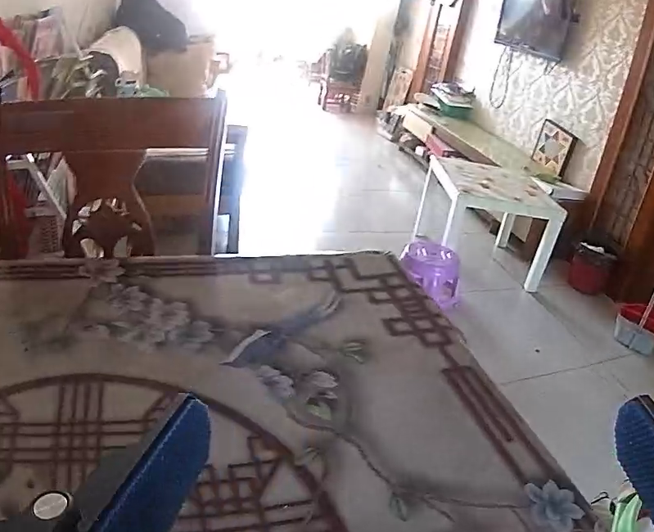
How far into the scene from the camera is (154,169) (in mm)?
2014

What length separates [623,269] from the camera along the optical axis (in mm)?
2251

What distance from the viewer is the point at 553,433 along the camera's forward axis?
1.49m

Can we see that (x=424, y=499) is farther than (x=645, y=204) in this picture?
No

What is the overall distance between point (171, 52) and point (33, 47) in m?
2.03

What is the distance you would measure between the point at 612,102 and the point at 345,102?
10.062 feet

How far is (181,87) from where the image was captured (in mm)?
3014

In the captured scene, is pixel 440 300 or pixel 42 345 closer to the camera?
pixel 42 345

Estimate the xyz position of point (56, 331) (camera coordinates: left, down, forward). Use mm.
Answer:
(324, 76, 533)

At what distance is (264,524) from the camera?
14.66 inches

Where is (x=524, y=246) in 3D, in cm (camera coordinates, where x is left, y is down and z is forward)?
(-108.1, -10.6, 262.3)

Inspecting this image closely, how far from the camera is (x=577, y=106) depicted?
8.613ft

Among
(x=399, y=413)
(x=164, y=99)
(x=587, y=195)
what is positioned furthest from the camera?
(x=587, y=195)

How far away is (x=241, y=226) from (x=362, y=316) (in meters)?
1.92

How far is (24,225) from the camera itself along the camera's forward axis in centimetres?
95.0

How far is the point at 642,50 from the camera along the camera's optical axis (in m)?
2.04

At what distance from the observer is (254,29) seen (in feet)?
15.71

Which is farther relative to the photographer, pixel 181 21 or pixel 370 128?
pixel 370 128

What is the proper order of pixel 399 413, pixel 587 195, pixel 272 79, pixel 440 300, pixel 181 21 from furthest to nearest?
1. pixel 272 79
2. pixel 181 21
3. pixel 587 195
4. pixel 440 300
5. pixel 399 413

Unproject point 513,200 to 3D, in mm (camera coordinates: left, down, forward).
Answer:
(-824, -296, 2119)

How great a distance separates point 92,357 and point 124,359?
3.8cm

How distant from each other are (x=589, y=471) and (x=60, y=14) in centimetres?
235.2

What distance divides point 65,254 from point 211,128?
32.8 centimetres
